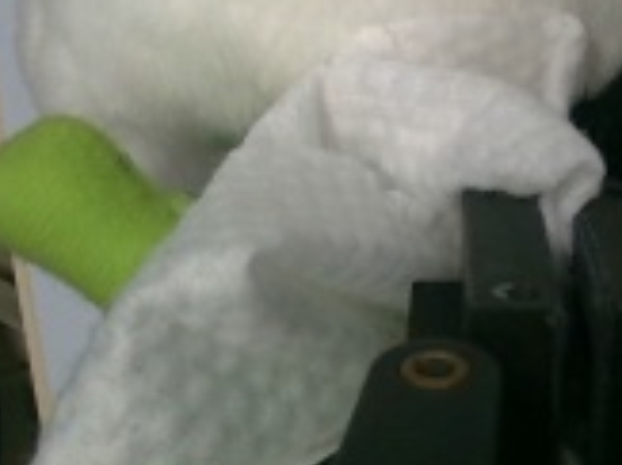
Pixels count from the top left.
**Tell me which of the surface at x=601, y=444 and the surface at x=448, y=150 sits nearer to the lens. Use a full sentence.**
The surface at x=601, y=444 and the surface at x=448, y=150 differ in depth, and the closer of them is the surface at x=601, y=444.

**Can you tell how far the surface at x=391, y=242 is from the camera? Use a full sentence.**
The surface at x=391, y=242 has a depth from the camera of 10.1 centimeters.

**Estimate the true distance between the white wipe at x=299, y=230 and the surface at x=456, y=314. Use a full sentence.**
Measured point to point, the white wipe at x=299, y=230 and the surface at x=456, y=314 are 2.2 centimeters apart.

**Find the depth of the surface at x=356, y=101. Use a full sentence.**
The distance between the lens and the surface at x=356, y=101 is 10.8 centimeters.

